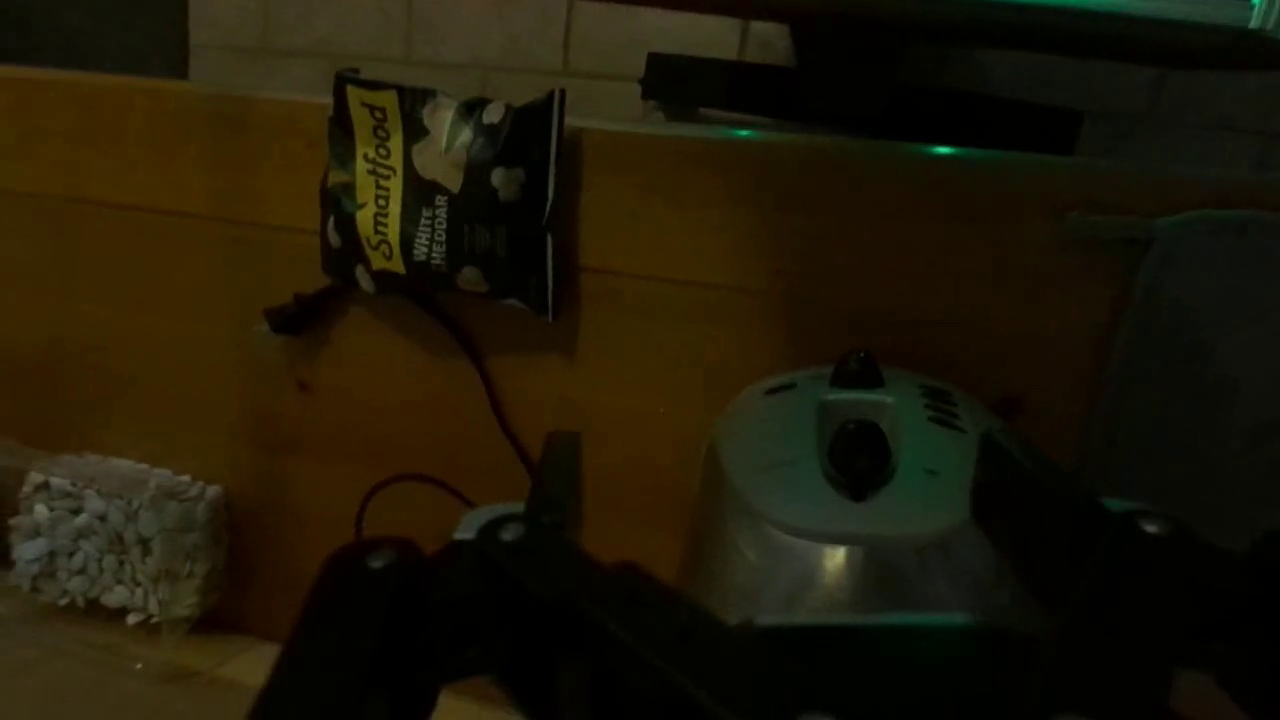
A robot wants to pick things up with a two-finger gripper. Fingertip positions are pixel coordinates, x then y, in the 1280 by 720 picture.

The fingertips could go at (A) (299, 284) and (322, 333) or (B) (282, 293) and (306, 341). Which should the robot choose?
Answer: B

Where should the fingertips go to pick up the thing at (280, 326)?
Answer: [[263, 274], [325, 358]]

